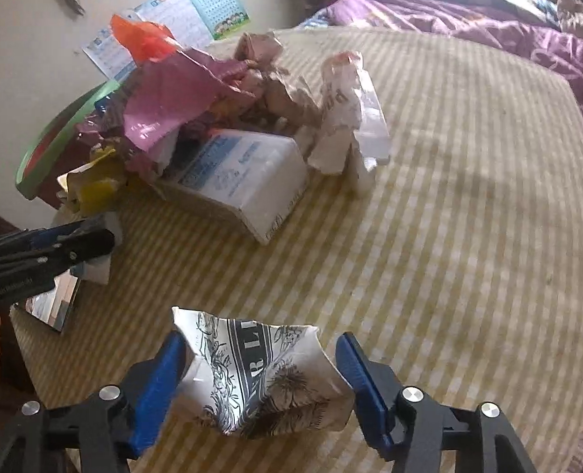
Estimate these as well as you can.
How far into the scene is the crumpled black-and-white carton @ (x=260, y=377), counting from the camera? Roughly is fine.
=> About 10cm.
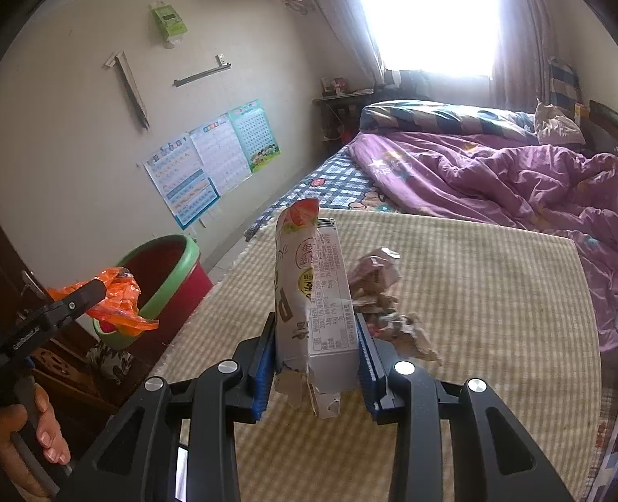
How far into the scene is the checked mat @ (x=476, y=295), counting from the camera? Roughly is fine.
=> About 23cm.
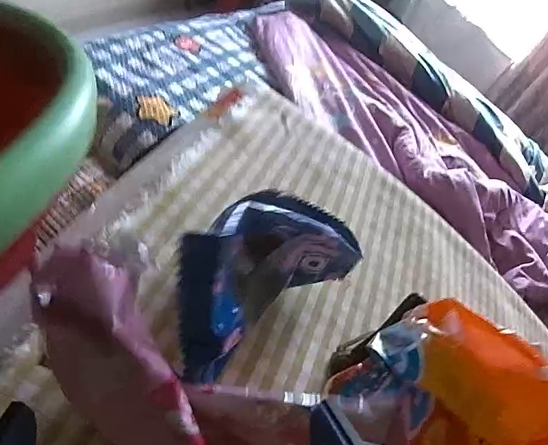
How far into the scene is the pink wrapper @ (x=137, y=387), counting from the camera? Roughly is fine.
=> About 10cm.
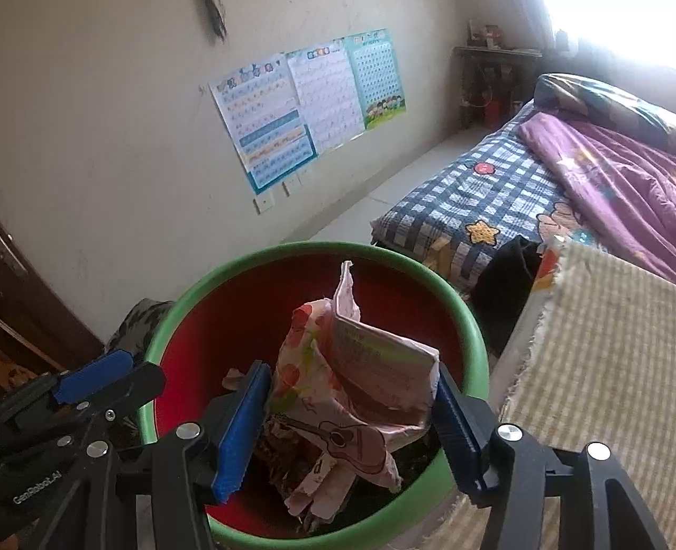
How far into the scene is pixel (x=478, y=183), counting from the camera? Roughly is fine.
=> About 94cm.
